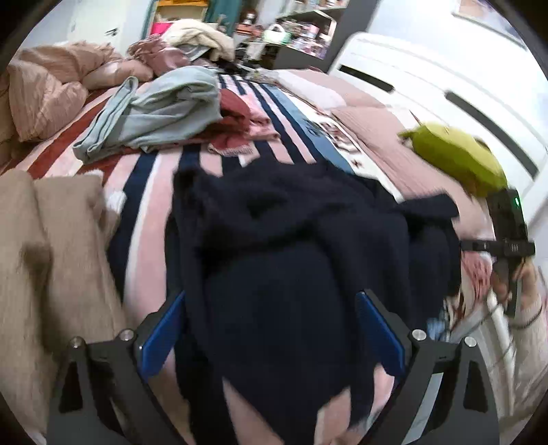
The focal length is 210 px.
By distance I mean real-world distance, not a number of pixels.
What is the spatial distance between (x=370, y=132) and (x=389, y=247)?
0.570 meters

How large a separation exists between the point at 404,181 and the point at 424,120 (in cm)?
55.8

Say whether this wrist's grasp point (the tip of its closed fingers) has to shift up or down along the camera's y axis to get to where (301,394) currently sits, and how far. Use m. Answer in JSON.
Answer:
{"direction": "down", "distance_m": 0.085}

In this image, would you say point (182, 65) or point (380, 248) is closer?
point (380, 248)

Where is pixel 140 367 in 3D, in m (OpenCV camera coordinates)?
(-0.046, 0.048, 0.051)

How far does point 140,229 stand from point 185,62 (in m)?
0.930

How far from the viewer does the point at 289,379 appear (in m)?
0.122

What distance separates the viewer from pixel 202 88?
0.840 feet

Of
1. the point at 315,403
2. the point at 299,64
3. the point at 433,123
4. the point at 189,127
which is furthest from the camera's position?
the point at 299,64

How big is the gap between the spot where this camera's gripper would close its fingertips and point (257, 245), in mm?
38

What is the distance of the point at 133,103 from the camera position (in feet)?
0.800

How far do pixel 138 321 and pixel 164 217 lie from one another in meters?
0.118

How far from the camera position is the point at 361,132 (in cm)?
59.9

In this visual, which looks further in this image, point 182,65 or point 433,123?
point 182,65

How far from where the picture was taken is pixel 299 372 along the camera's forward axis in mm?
125

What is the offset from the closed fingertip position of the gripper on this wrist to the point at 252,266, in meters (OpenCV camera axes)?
(-0.015, -0.009, 0.019)

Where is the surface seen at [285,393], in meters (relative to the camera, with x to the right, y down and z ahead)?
(0.009, 0.117, 0.117)

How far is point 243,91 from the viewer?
2.334 feet

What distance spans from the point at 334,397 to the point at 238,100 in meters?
0.488

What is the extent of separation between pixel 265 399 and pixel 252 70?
132.8 centimetres

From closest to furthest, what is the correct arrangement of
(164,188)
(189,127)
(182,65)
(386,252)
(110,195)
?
(386,252)
(110,195)
(164,188)
(189,127)
(182,65)

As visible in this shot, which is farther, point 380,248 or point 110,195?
point 110,195

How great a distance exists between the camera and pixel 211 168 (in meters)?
0.295

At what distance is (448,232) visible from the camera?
0.698 ft

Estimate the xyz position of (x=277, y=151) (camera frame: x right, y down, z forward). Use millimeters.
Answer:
(9, -161, 402)

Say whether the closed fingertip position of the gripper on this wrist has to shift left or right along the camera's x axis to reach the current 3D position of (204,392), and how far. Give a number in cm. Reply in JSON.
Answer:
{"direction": "left", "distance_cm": 4.8}

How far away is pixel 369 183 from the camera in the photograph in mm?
363
